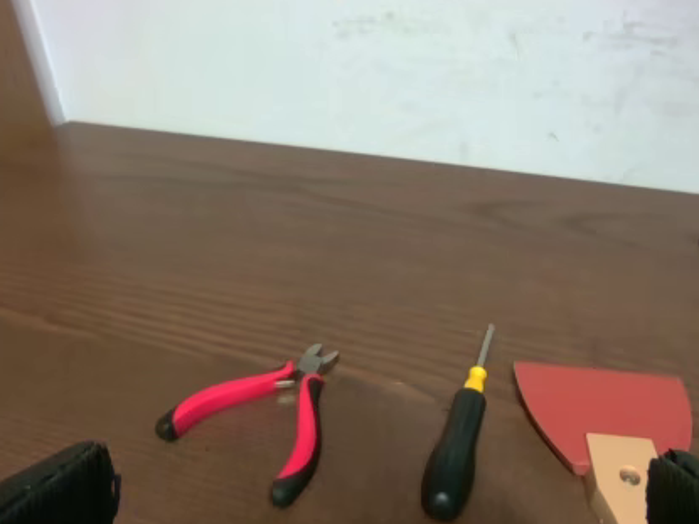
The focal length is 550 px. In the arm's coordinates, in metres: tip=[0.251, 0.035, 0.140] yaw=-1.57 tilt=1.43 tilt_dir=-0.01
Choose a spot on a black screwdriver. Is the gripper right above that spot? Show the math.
Black screwdriver: at (450, 469)
Spot straight below the gripper: below the picture
Error right in the picture ≈ 0.037 m
Error up in the picture ≈ 0.107 m
Picture right, in the arm's axes = (cos(yaw), sin(yaw)) = (cos(-1.57), sin(-1.57)) = (0.001, -1.000)
Picture up, in the arm's axes = (-sin(yaw), cos(yaw)) = (1.000, 0.001)
Move = error right · picture right + error up · picture up = 0.037 · (0.001, -1.000) + 0.107 · (1.000, 0.001) = (0.107, -0.037) m
Target = tip + move = (0.251, 0.035) + (0.107, -0.037) = (0.358, -0.002) m
Distance to move = √(0.107² + (-0.037)²) = 0.113 m
Lined up (within 0.02 m)? 0.113 ≥ 0.02, so no
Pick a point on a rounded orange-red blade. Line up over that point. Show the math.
Rounded orange-red blade: at (580, 400)
Spot straight below the gripper: below the picture
Error right in the picture ≈ 0.115 m
Error up in the picture ≈ 0.156 m
Picture right, in the arm's axes = (cos(yaw), sin(yaw)) = (cos(-1.57), sin(-1.57)) = (0.001, -1.000)
Picture up, in the arm's axes = (-sin(yaw), cos(yaw)) = (1.000, 0.001)
Move = error right · picture right + error up · picture up = 0.115 · (0.001, -1.000) + 0.156 · (1.000, 0.001) = (0.156, -0.115) m
Target = tip + move = (0.251, 0.035) + (0.156, -0.115) = (0.407, -0.080) m
Distance to move = √(0.156² + (-0.115)²) = 0.194 m
Lined up already (within 0.02 m)? 0.194 ≥ 0.02, so no
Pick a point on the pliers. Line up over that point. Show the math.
Pliers: at (304, 373)
Spot straight below the gripper: below the picture
Error right in the picture ≈ -0.042 m
Error up in the picture ≈ 0.178 m
Picture right, in the arm's axes = (cos(yaw), sin(yaw)) = (cos(-1.57), sin(-1.57)) = (0.001, -1.000)
Picture up, in the arm's axes = (-sin(yaw), cos(yaw)) = (1.000, 0.001)
Move = error right · picture right + error up · picture up = -0.042 · (0.001, -1.000) + 0.178 · (1.000, 0.001) = (0.178, 0.042) m
Target = tip + move = (0.251, 0.035) + (0.178, 0.042) = (0.429, 0.077) m
Distance to move = √(0.178² + 0.042²) = 0.183 m
Lined up already (within 0.02 m)? 0.183 ≥ 0.02, so no
